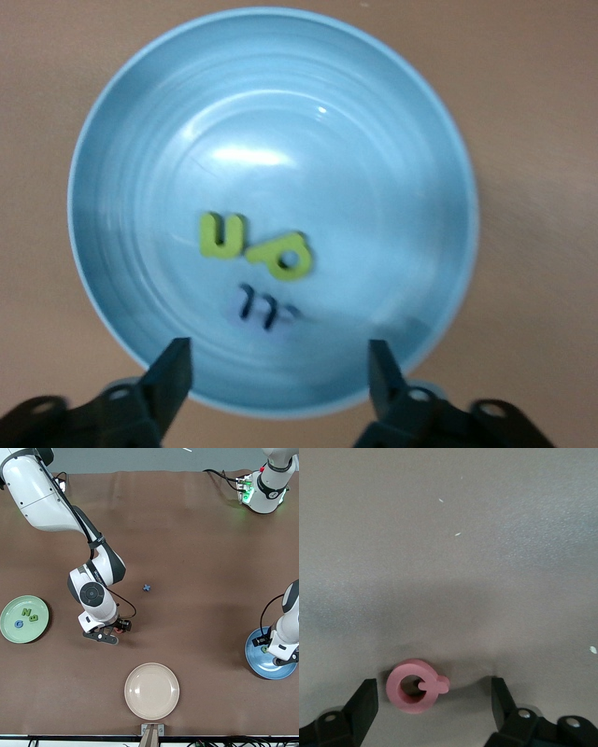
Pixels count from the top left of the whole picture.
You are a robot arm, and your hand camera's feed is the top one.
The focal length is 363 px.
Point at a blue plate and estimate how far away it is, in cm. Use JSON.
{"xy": [392, 129], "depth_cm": 17.6}
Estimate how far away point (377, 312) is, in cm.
19.5
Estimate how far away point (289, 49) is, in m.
0.170
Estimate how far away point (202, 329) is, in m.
0.207
